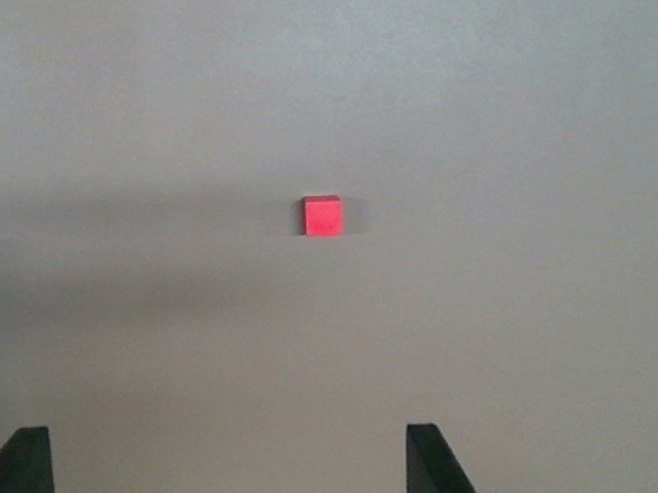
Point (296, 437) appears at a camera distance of 68.5 centimeters.
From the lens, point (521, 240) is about 65.3 centimeters away.
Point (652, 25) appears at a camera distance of 61.1 centimeters.
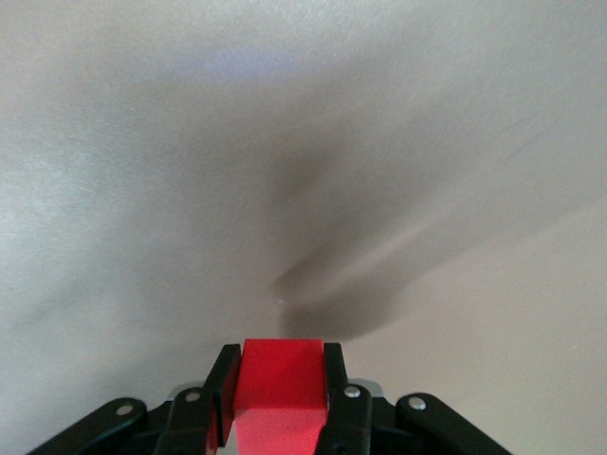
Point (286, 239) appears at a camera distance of 16.6 centimeters.
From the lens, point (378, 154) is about 15.1 centimeters away.
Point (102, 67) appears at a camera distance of 12.9 centimeters.
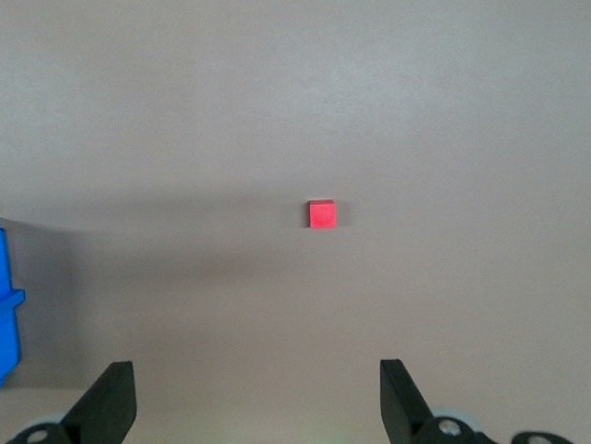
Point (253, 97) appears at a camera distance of 58.5 centimeters.
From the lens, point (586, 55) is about 57.9 centimeters away.
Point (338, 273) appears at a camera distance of 64.1 centimeters.
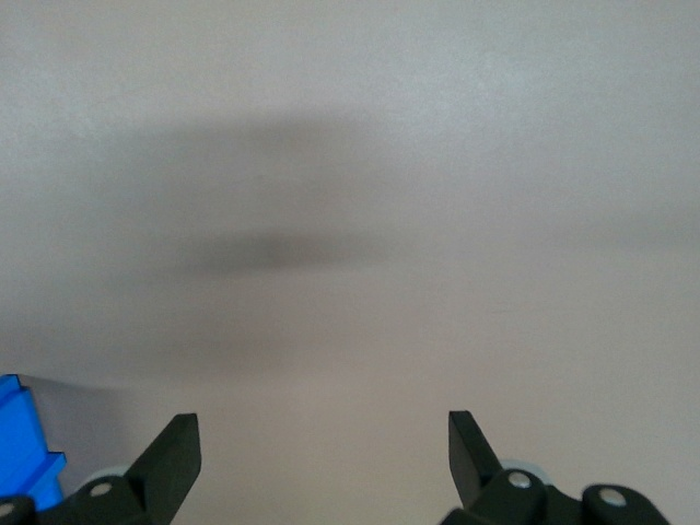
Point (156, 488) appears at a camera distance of 11.7 centimeters.
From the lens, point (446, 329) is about 46.5 centimeters away.
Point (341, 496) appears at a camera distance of 54.7 centimeters.
